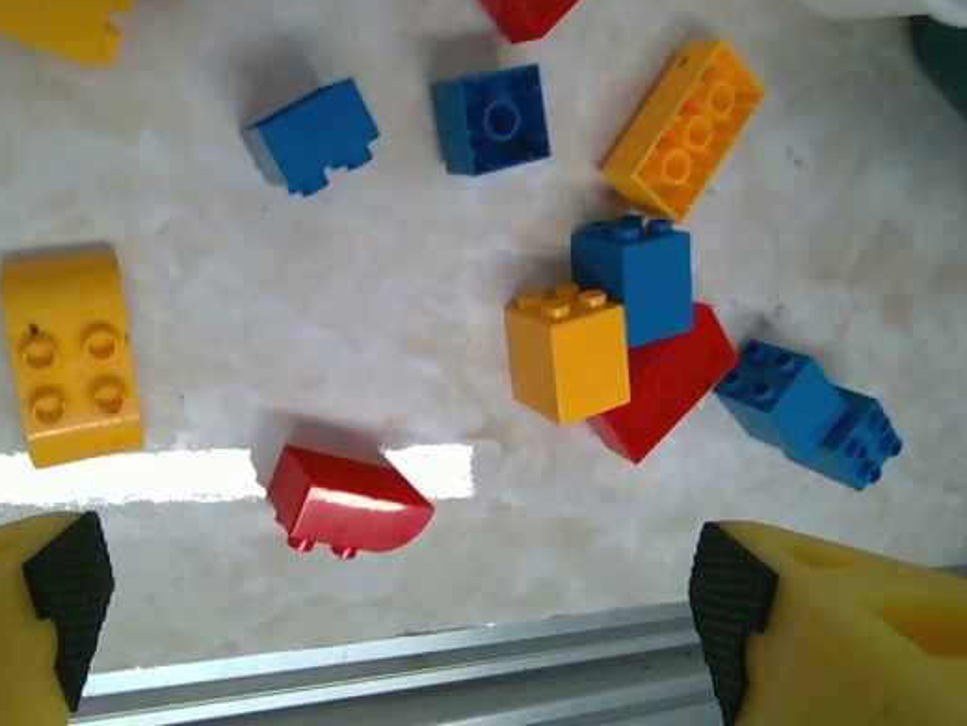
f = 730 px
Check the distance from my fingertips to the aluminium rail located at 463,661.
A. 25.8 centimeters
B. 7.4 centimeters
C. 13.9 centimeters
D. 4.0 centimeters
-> A
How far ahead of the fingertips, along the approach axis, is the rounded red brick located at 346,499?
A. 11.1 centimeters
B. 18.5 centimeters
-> A
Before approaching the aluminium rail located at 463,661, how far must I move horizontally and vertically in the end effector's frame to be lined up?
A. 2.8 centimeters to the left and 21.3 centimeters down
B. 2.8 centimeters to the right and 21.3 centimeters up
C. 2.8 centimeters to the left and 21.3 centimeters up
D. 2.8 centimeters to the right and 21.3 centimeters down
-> D
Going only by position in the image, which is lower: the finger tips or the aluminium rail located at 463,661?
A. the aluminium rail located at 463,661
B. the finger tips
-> A
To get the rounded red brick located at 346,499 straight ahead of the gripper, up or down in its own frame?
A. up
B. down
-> B
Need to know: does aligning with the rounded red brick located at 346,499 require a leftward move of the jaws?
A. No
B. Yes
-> B
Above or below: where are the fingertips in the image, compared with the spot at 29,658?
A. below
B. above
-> B
